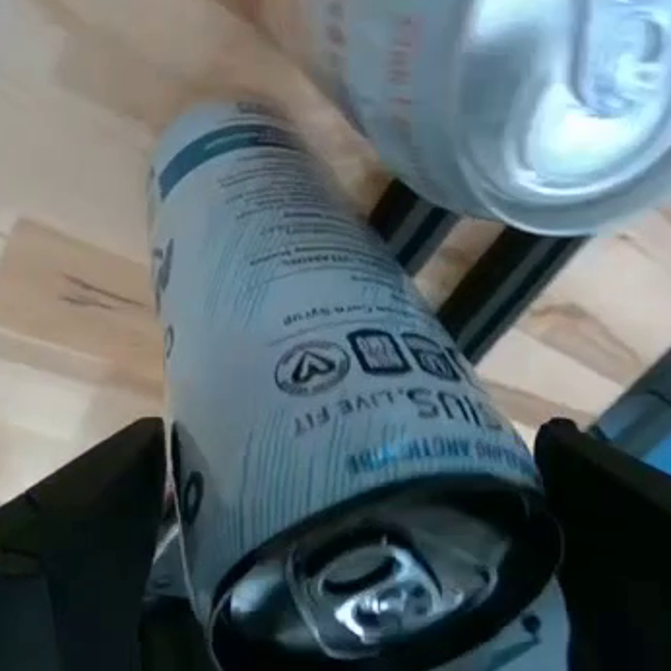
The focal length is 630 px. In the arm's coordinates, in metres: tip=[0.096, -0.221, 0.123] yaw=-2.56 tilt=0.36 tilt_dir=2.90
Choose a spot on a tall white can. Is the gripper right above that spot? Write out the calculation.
Tall white can: at (307, 381)
Going straight down, the gripper lands at: (356, 449)
Offset right in the image ≈ -0.011 m
Offset up in the image ≈ 0.020 m
Image right, in the arm's axes = (cos(yaw), sin(yaw)) = (cos(-2.56), sin(-2.56)) = (-0.836, -0.549)
Image up, in the arm's axes = (-sin(yaw), cos(yaw)) = (0.549, -0.836)
Move = offset right × image right + offset up × image up = -0.011 × (-0.836, -0.549) + 0.020 × (0.549, -0.836) = (0.020, -0.011) m
New position = tip + move = (0.096, -0.221) + (0.020, -0.011) = (0.116, -0.232) m
Distance to move = √(0.020² + (-0.011)²) = 0.023 m
Lined up (within 0.02 m)? 0.023 ≥ 0.02, so no
